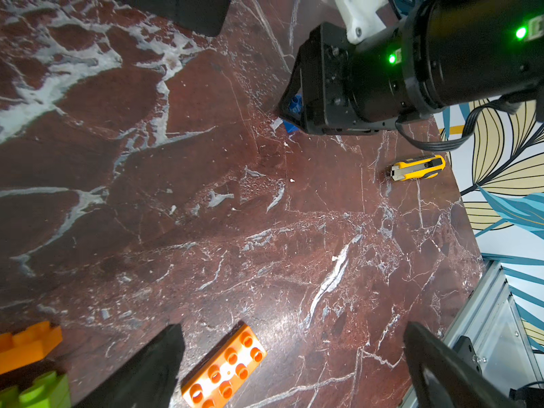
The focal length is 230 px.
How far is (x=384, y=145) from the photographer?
345mm

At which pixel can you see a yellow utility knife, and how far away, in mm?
(418, 166), 356 mm

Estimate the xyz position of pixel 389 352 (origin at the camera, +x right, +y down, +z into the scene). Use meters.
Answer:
(0.154, 0.181, 0.284)

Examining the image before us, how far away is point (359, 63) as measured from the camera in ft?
0.512

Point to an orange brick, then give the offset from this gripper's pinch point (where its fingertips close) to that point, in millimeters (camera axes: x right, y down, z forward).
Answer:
[223, 367], offset (-48, 74, 96)

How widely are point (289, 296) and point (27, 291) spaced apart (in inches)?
7.63

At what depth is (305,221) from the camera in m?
0.260

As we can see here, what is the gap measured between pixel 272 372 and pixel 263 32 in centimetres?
34.7

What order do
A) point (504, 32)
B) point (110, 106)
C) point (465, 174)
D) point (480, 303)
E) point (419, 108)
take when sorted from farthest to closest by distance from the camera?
point (465, 174) > point (480, 303) > point (110, 106) > point (419, 108) > point (504, 32)

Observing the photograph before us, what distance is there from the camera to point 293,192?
25.9 centimetres

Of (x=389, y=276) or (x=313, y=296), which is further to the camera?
(x=389, y=276)

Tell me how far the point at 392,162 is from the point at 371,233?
12.3 cm

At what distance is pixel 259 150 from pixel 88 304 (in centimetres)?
18.2

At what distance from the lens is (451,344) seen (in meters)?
0.339

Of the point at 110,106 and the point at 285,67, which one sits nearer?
the point at 110,106

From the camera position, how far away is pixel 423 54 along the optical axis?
0.121 metres

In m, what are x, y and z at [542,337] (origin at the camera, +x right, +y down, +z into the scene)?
(0.587, 0.271, 0.442)

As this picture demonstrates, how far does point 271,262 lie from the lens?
0.768 feet

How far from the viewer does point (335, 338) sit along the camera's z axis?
0.253 meters
